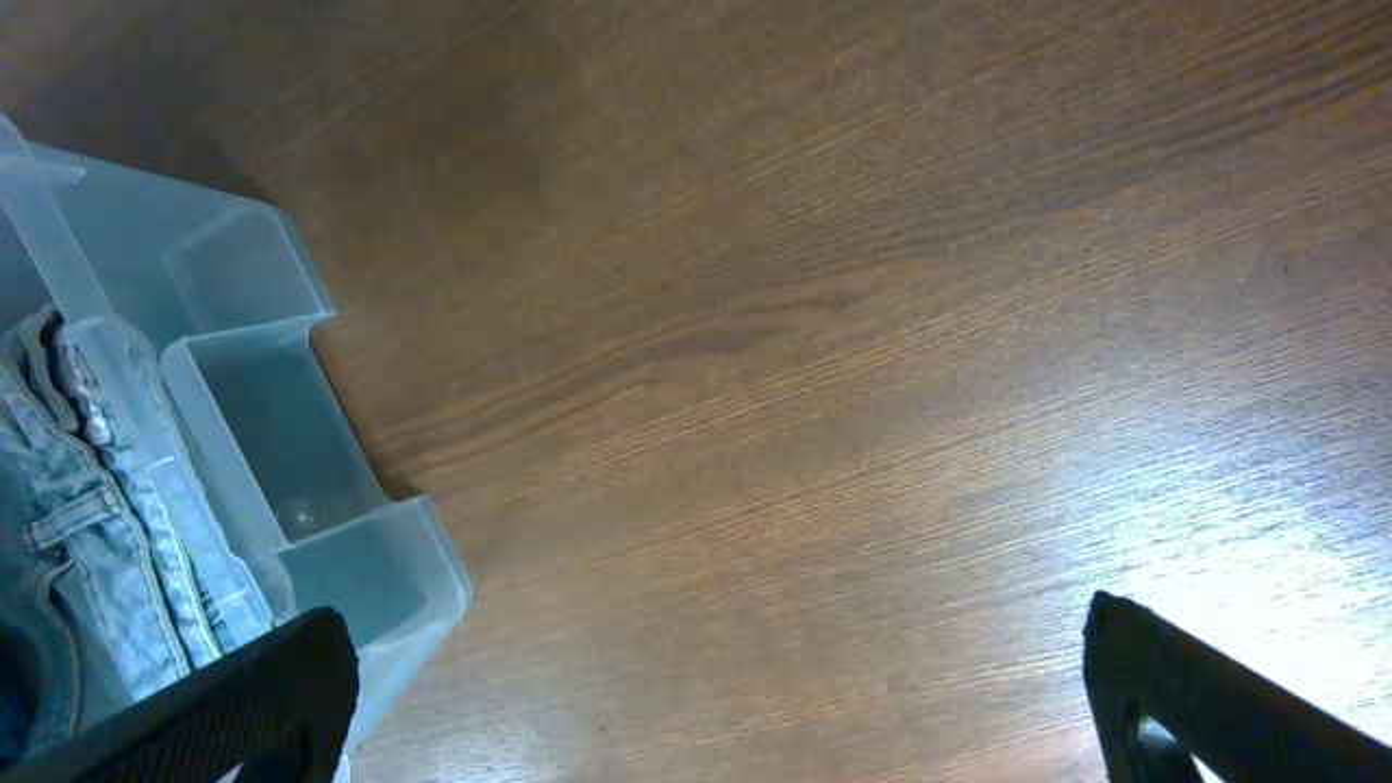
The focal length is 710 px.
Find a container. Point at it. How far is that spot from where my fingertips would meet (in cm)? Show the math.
Where the fingertips would meet: pixel (688, 648), depth ~ 9.5 cm
Container: pixel (133, 246), depth ~ 32.8 cm
Ahead = object depth - fingertip depth = 32.8 - 9.5 = 23.3 cm
Right of the fingertips ~ -26.1 cm
Down from the fingertips ~ -10.1 cm
Straight-line distance = sqrt(ahead**2 + right**2 + down**2) = sqrt(23.3**2 + (-26.1)**2 + (-10.1)**2) = 36.4 cm
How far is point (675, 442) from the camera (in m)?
0.338
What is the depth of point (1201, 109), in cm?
27.3
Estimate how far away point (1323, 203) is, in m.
0.270
